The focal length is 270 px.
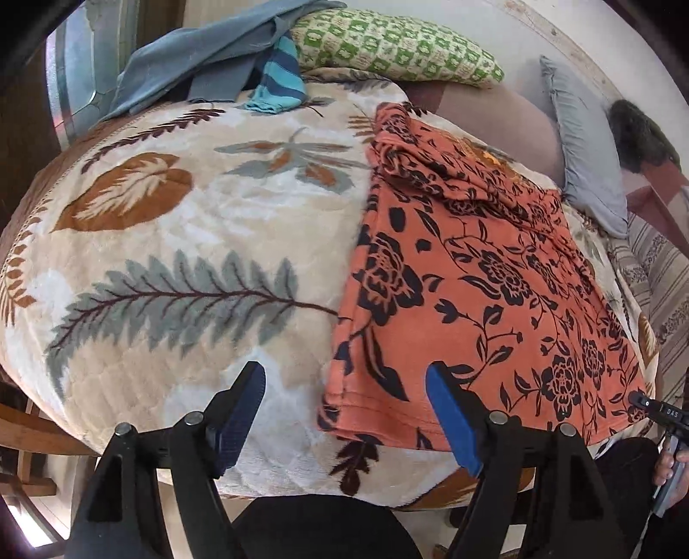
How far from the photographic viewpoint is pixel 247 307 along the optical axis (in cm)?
15.5

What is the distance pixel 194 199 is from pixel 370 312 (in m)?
0.170

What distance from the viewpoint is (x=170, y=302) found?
142 millimetres

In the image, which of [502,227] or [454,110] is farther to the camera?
[454,110]

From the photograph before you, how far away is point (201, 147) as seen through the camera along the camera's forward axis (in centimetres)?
23.3

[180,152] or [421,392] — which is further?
[180,152]

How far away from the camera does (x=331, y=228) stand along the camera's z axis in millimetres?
194

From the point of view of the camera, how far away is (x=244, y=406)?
84mm

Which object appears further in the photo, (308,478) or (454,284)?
(454,284)

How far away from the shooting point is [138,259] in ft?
0.484

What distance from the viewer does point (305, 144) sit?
0.907 ft

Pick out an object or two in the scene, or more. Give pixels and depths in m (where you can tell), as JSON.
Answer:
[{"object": "green checked pillow", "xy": [396, 47]}, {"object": "orange garment", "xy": [487, 275], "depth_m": 0.222}, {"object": "pale grey cushion", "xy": [590, 142]}, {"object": "grey-blue cloth", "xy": [194, 56]}, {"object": "cream blanket", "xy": [181, 241], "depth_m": 0.165}]

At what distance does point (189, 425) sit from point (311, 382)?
0.286ft

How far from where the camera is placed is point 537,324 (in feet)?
0.711

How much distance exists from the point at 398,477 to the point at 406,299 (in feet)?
0.412

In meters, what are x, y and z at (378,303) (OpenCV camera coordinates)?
(0.022, 0.005, 0.168)

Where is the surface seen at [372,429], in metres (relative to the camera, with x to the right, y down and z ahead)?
(0.016, 0.072, 0.128)

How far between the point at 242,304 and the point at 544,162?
2.792 feet
